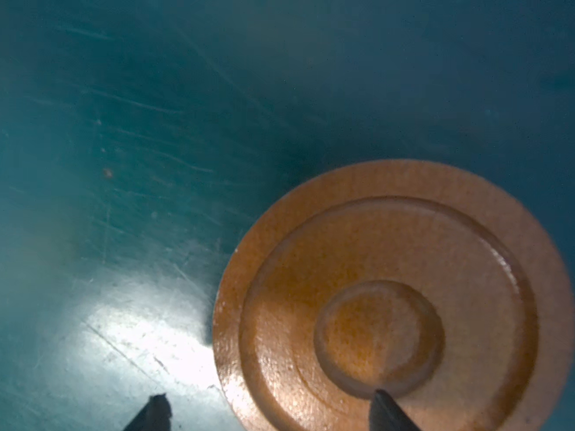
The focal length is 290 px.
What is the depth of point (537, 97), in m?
0.08
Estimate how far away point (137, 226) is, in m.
0.11
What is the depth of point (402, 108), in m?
0.09
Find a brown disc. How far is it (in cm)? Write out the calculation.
Position in the image: (396, 282)
Edge pixels: (215, 358), (571, 291)
Apparent size = sqrt((571 - 215)^2 + (358 - 291)^2) = 362 px
True size: about 11.2 cm
Distance = focal length * true size / apparent size = 290 * 11.2 / 362 = 9.0 cm
